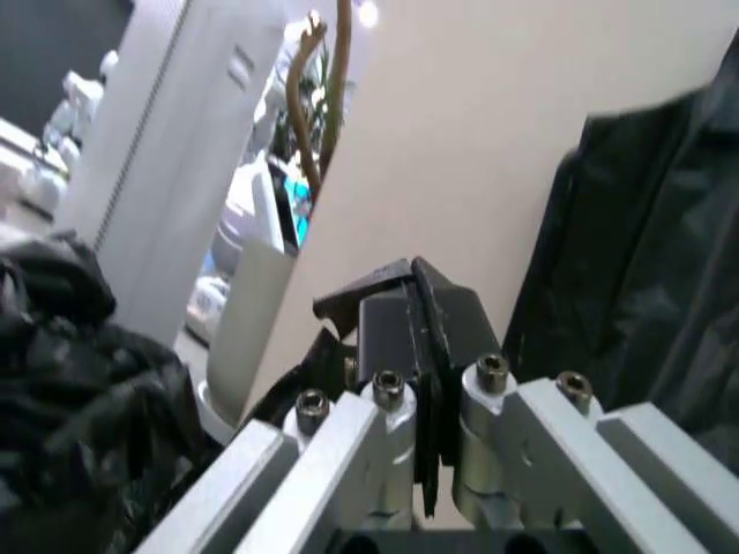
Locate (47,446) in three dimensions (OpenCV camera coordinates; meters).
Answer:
(-0.498, 0.200, 0.595)

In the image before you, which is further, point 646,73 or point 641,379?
point 646,73

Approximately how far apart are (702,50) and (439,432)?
52.8 cm

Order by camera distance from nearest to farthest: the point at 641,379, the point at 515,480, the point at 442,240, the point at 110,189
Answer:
1. the point at 515,480
2. the point at 641,379
3. the point at 442,240
4. the point at 110,189

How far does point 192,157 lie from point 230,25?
1.058ft

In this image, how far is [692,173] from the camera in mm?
350

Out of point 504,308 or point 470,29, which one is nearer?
point 504,308

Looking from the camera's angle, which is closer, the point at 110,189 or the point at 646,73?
the point at 646,73

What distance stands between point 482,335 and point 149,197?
1.166 metres

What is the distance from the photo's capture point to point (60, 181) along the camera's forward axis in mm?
2959

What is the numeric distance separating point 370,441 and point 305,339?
0.585 metres

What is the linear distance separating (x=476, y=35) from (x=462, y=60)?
0.037m

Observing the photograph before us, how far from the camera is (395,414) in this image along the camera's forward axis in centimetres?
8.5

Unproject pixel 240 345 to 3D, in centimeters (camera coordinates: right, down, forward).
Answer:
(-33.6, 13.9, 104.0)

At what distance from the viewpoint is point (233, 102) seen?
3.887ft

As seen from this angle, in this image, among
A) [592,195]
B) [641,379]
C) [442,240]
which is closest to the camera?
[641,379]

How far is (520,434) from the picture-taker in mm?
76

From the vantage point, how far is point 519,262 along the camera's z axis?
18.58 inches

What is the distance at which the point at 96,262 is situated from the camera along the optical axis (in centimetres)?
99.0

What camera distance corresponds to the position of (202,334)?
2.013 metres

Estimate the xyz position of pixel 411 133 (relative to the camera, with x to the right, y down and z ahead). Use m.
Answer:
(0.083, -0.183, 0.630)

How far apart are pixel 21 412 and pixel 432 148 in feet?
2.466

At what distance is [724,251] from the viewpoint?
1.025ft
